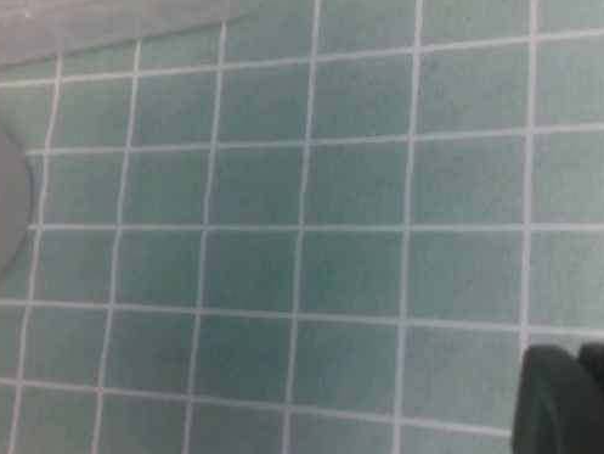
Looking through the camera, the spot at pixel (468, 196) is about 12.2 in away.
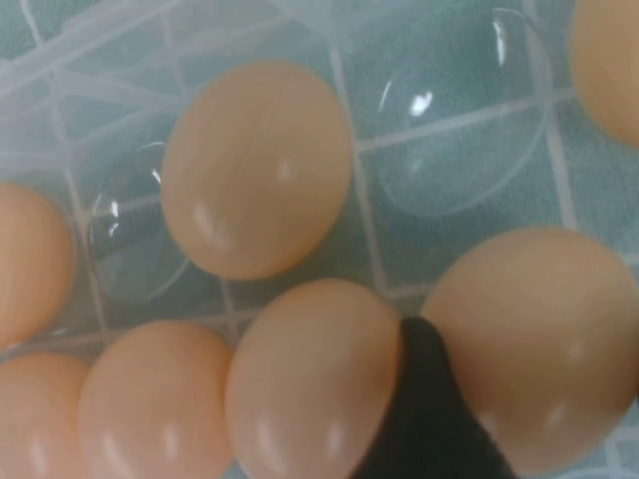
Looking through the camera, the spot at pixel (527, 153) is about 5.8 in away.
